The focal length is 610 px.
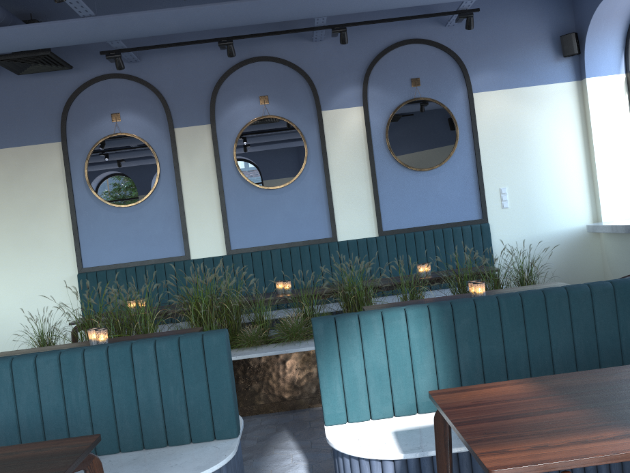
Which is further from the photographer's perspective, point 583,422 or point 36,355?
point 36,355

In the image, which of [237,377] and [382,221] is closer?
[237,377]

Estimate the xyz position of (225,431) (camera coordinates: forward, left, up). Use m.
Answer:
(2.80, 0.41, -0.90)

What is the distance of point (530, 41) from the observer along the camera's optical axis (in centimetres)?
708

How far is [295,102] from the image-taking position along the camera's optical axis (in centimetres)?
703

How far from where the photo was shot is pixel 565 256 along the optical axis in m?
7.14

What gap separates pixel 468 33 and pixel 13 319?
6.23 m

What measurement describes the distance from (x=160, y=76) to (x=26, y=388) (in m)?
4.94

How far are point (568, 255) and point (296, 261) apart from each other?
3205mm

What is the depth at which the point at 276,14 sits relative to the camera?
5.68 metres

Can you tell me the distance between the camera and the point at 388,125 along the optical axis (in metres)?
7.03

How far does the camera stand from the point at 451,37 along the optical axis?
23.2 feet

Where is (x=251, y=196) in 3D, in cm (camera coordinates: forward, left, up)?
(703, 74, 47)

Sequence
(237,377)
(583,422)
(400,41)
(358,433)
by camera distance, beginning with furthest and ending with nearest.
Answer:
(400,41)
(237,377)
(358,433)
(583,422)

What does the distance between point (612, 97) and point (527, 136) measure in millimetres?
1056

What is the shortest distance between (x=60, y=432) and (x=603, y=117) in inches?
260

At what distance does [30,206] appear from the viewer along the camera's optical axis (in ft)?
22.9

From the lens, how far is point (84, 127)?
22.9 ft

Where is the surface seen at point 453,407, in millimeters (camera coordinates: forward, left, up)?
(1948, -445, -548)

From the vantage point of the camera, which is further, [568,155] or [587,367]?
[568,155]

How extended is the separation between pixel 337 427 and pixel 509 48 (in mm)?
5716

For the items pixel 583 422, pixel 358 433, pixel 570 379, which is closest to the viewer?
pixel 583 422

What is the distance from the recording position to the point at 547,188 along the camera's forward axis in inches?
280
